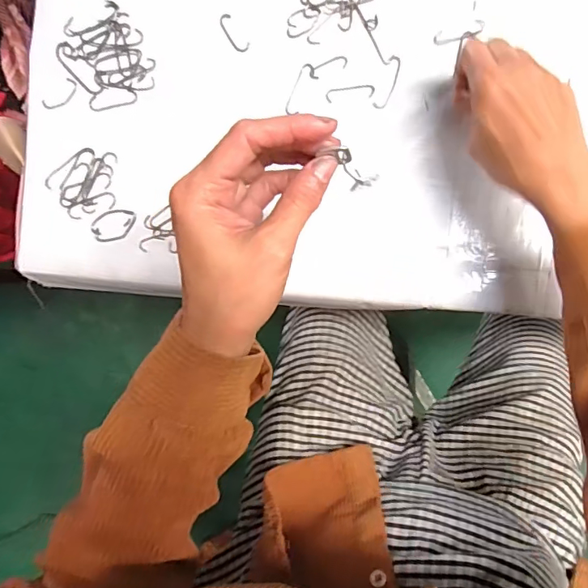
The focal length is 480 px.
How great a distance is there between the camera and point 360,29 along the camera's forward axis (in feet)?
1.271

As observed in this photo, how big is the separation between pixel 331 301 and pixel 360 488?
169 millimetres

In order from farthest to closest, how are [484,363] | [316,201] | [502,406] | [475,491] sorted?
[484,363]
[502,406]
[475,491]
[316,201]

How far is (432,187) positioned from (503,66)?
0.345 ft

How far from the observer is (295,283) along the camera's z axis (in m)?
0.392

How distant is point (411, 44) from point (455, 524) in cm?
39.6

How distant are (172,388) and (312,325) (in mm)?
288

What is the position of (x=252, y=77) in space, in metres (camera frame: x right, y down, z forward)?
(-0.030, -0.180, 0.410)

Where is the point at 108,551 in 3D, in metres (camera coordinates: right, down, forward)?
(-0.100, 0.145, 0.293)

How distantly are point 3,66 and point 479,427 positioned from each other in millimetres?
623

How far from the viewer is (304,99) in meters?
0.399

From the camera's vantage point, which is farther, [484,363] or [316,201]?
[484,363]

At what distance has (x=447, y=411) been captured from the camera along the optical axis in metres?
0.543

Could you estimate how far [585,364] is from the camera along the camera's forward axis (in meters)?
0.267

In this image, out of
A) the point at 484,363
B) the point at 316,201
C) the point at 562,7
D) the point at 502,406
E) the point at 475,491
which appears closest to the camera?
the point at 316,201

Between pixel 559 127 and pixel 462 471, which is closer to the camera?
pixel 559 127

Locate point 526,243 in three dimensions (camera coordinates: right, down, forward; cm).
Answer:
(18.8, -4.0, 36.3)

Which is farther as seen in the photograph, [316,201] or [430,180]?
[430,180]

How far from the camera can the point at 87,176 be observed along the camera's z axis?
440 millimetres

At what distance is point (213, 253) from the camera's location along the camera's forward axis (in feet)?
0.772

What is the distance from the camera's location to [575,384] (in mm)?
280

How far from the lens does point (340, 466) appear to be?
438 mm

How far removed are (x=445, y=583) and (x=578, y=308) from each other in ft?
0.722
